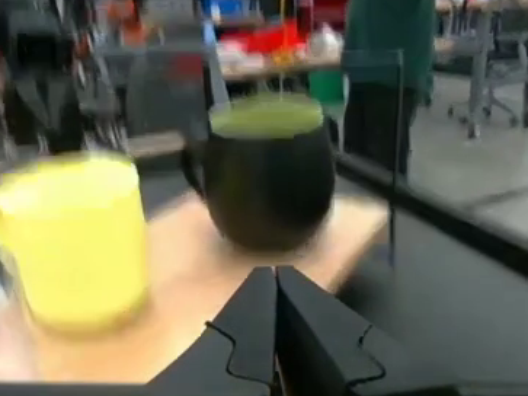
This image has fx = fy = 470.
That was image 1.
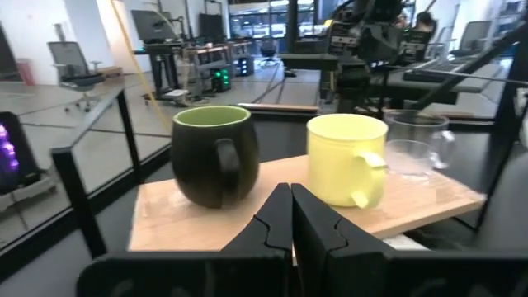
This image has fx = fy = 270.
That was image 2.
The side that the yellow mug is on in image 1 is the left.
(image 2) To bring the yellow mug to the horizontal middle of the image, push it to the left.
